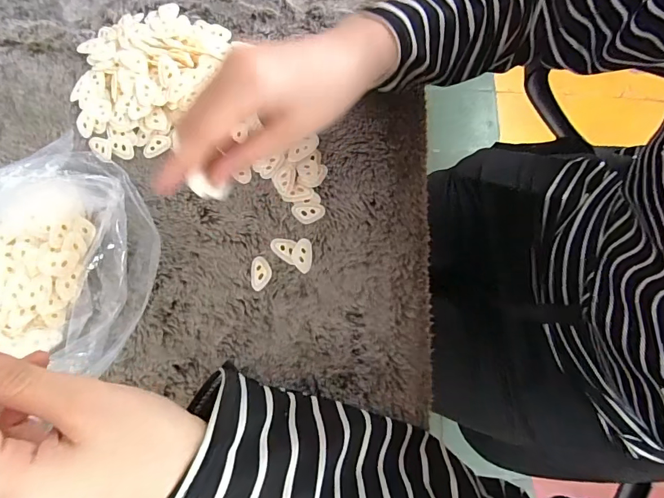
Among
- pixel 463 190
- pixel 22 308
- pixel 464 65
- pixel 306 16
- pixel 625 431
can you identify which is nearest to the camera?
pixel 22 308

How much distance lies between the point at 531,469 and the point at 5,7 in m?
0.789

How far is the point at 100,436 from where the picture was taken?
0.183 meters

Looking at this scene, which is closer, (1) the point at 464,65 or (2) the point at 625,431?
(1) the point at 464,65

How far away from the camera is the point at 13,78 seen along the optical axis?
34.4 cm

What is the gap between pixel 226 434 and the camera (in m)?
0.221

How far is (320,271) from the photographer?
332mm

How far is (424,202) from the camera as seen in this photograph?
35.7cm

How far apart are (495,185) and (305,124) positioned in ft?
1.171

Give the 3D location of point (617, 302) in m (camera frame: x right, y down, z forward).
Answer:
(0.218, 0.040, 0.345)

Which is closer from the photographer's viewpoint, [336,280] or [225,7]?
[336,280]

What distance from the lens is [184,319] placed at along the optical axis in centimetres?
31.7

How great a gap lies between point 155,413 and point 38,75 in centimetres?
32.2

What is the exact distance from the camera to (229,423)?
0.745 feet

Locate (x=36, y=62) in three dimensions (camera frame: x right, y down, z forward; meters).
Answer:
(-0.262, -0.166, 0.349)

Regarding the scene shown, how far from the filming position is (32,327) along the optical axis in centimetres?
29.1

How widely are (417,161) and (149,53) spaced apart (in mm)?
248

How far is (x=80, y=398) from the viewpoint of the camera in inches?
7.30

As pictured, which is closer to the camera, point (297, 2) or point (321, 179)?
point (321, 179)

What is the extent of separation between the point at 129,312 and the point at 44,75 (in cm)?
22.7

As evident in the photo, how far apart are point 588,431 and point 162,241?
514mm

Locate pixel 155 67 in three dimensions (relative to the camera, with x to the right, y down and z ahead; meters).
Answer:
(-0.151, -0.155, 0.343)

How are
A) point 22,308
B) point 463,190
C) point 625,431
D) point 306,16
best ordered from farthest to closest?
point 463,190 → point 625,431 → point 306,16 → point 22,308
